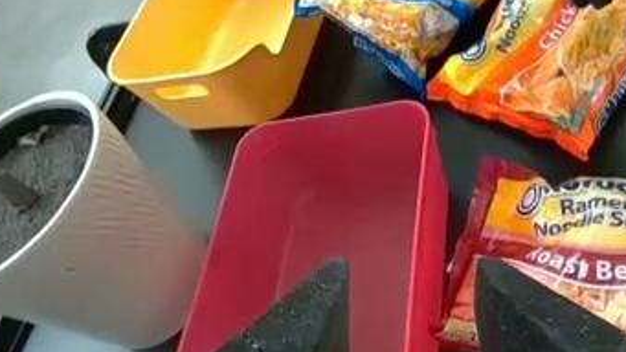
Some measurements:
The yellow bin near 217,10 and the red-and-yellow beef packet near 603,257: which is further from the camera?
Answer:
Between the yellow bin near 217,10 and the red-and-yellow beef packet near 603,257, the greater distance from the camera belongs to the yellow bin.
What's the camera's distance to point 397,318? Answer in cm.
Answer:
In camera coordinates, point 397,318 has a depth of 33 cm.
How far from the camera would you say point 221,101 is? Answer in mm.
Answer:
Measured from the camera, point 221,101 is 458 mm away.
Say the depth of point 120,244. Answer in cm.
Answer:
From the lens, point 120,244 is about 34 cm away.
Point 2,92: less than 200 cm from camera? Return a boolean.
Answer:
False
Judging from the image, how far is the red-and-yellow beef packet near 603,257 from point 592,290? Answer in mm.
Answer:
Taking depth into account, the red-and-yellow beef packet near 603,257 and point 592,290 are 17 mm apart.
